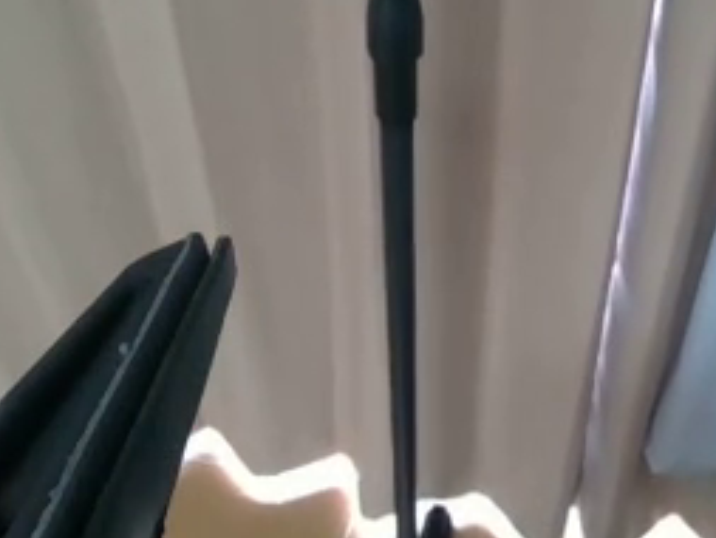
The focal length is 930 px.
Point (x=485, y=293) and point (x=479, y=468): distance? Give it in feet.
I get 1.1 feet.
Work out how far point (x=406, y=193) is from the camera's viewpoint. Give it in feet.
Roughly 2.2 feet.
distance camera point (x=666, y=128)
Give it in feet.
Approximately 2.4 feet.
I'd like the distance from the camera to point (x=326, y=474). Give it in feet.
Its depth is about 4.3 feet.
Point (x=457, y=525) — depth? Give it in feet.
Roughly 4.1 feet from the viewpoint.
